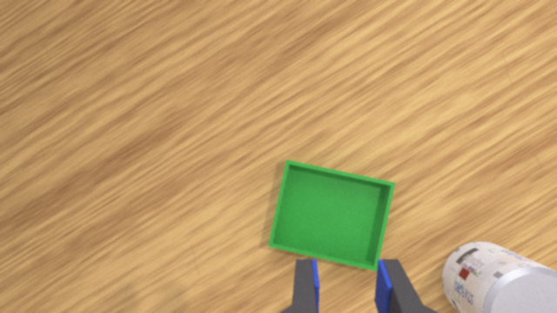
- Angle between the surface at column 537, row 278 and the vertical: 90°
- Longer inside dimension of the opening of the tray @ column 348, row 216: 9.9 cm
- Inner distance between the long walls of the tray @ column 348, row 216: 7.9 cm
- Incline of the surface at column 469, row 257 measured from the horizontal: 90°
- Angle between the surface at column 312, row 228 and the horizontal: 0°
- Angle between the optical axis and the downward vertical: 5°
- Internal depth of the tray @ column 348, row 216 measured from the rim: 1.9 cm
